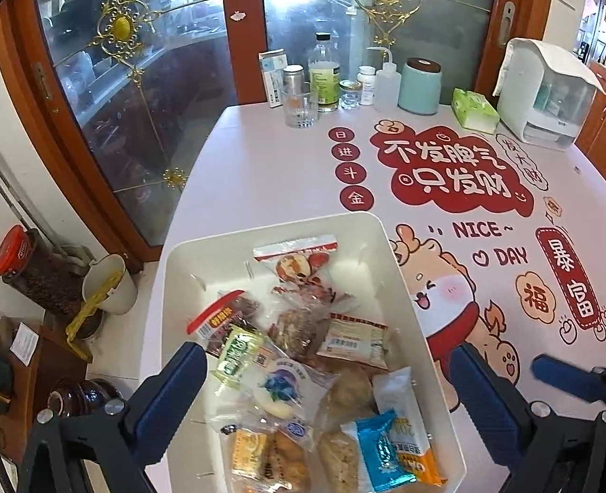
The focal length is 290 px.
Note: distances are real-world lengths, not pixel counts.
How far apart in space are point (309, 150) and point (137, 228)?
3.237 ft

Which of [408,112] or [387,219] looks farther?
[408,112]

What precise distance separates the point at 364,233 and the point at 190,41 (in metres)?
0.712

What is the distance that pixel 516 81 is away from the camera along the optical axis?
51.3 centimetres

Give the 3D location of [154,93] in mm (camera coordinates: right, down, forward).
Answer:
(-454, -463, 705)

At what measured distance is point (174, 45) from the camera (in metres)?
0.598

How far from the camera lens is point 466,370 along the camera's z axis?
0.284 ft

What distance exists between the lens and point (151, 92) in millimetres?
700

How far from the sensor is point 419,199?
455 millimetres

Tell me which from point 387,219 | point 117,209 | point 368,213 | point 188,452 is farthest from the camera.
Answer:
point 117,209

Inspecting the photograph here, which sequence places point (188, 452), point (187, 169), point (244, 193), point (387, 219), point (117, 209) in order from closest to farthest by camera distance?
point (188, 452)
point (387, 219)
point (244, 193)
point (187, 169)
point (117, 209)

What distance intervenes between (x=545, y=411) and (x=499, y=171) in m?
0.612

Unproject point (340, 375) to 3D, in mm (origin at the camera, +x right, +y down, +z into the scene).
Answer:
(34, 121, 252)

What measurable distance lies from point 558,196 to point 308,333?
0.628 meters

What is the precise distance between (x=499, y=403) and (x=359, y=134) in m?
0.599

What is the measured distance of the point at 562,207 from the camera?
1.439 feet

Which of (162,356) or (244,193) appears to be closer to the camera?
(162,356)

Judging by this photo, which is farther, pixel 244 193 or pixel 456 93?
pixel 456 93

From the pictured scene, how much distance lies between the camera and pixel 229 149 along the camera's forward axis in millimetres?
578

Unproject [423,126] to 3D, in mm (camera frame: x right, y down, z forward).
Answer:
(283, -292, 610)

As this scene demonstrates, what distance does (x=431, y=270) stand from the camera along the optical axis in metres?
0.370

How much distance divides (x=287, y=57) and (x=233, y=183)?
1.310 feet

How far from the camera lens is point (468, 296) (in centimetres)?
34.2
